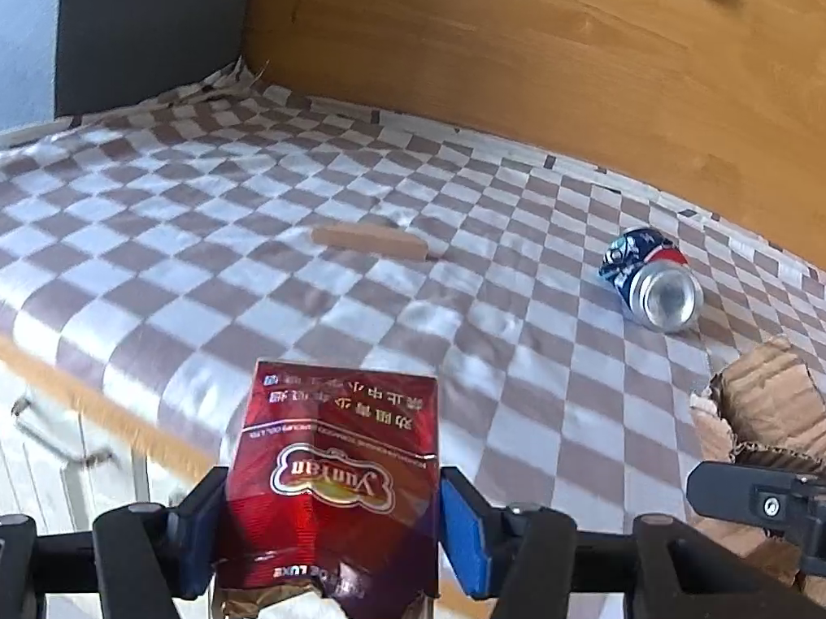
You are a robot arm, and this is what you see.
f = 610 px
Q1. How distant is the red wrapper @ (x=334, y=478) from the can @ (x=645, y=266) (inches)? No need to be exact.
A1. 16 inches

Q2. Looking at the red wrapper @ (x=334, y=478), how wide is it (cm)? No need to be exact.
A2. 5 centimetres

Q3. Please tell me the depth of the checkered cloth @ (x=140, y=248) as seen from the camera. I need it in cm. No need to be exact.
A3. 42 centimetres

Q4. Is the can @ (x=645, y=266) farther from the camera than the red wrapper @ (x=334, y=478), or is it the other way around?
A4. the can

